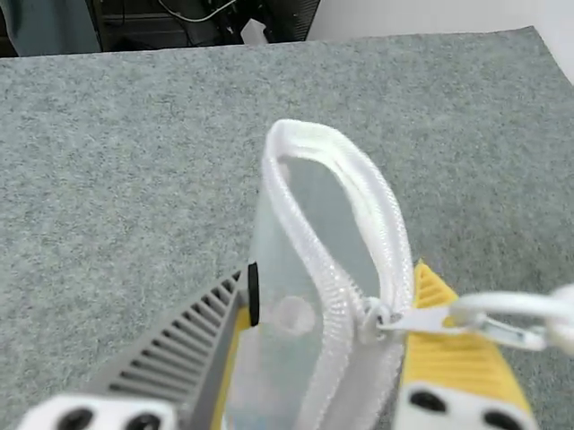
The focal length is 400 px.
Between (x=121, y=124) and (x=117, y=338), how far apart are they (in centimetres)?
19.2

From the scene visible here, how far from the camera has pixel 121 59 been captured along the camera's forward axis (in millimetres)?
406

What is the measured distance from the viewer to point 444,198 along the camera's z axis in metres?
0.433

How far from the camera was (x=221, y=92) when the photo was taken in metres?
0.420

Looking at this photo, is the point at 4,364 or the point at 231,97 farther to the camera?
the point at 231,97

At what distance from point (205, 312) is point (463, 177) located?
418 mm

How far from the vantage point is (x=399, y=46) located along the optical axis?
1.771 ft

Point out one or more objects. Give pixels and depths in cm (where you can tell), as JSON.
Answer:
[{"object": "zip slider", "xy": [381, 318]}, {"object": "translucent pouch", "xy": [291, 224], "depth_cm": 12.6}]

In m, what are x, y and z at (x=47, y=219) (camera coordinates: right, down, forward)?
(-0.185, 0.003, 0.312)

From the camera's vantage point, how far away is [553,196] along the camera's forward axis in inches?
19.00

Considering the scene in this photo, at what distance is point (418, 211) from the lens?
1.361ft

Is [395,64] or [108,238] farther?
[395,64]

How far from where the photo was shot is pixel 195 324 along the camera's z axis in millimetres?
101

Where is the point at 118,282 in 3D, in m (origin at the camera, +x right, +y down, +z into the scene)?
(-0.126, 0.050, 0.304)

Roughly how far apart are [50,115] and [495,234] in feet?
1.458

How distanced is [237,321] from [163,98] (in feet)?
1.103

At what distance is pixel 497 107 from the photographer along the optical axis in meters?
0.533

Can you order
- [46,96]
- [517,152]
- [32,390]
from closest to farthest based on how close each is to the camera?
[32,390] < [46,96] < [517,152]
